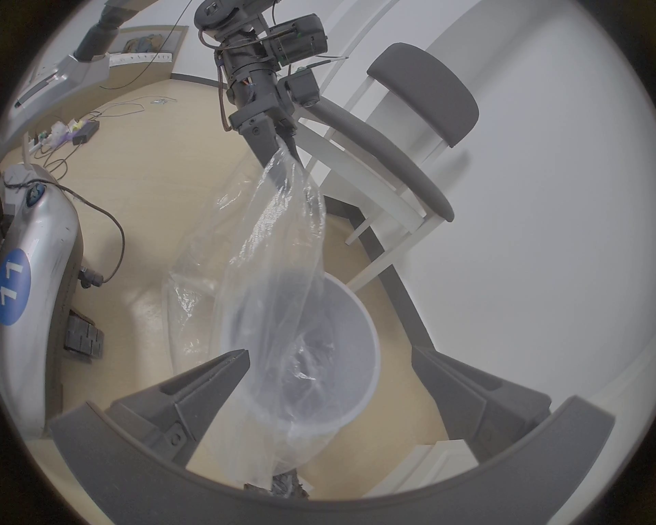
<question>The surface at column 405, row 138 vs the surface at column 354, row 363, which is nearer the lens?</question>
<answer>The surface at column 354, row 363</answer>
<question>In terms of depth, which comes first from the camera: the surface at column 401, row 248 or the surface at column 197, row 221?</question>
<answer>The surface at column 401, row 248</answer>
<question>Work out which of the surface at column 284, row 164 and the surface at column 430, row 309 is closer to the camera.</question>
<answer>The surface at column 284, row 164</answer>
